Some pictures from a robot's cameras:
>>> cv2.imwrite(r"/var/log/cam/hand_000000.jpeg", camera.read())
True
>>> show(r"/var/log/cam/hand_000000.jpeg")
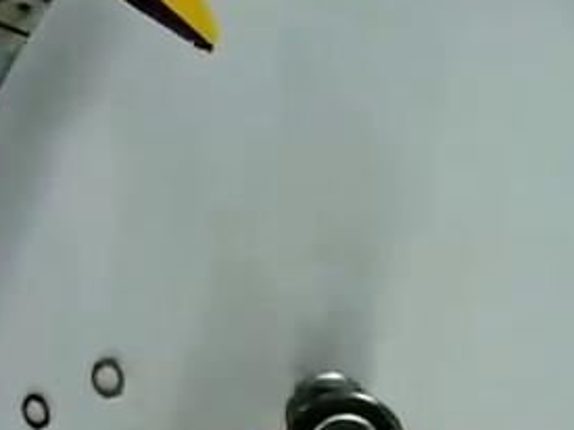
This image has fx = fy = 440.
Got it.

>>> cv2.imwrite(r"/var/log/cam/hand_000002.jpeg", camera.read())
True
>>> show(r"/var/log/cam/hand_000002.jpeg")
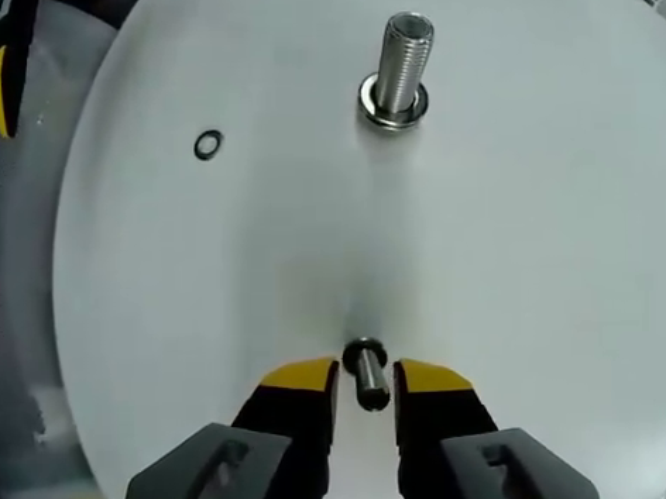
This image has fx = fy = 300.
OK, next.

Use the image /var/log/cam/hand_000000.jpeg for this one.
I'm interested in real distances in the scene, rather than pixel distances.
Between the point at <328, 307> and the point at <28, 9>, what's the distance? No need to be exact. Somewhere around 151 cm.
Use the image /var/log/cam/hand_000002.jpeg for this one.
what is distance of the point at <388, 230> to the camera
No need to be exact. About 14 cm.
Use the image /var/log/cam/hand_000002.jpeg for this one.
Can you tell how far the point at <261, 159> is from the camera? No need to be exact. Close to 15 cm.
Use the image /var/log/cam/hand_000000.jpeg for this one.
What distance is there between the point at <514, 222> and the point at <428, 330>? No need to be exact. Just about 7 cm.
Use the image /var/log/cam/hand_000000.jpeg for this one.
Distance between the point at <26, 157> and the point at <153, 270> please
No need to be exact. Just about 11 cm.
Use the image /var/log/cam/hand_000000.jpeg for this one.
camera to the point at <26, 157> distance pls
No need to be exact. Roughly 23 cm from the viewpoint.
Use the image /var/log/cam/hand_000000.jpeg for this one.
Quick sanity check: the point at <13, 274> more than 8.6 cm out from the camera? yes
